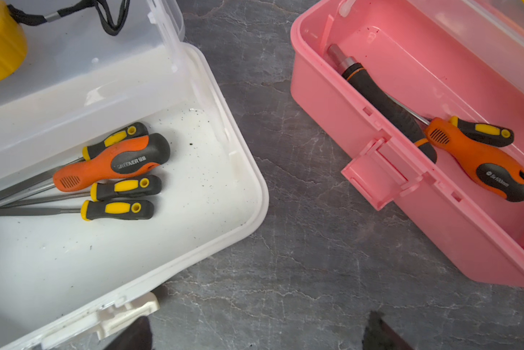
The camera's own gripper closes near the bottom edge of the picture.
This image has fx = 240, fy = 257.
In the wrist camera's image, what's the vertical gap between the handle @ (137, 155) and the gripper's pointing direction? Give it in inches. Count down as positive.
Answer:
-0.9
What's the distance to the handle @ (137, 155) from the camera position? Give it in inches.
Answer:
8.3
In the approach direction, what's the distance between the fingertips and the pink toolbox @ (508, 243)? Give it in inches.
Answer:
2.6
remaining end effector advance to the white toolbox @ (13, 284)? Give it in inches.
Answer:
3.6
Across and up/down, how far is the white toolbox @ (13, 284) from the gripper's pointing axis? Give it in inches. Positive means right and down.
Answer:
[-8.3, 2.8]
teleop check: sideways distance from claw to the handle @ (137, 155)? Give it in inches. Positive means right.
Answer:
-4.1
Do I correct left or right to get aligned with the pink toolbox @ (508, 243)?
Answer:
right
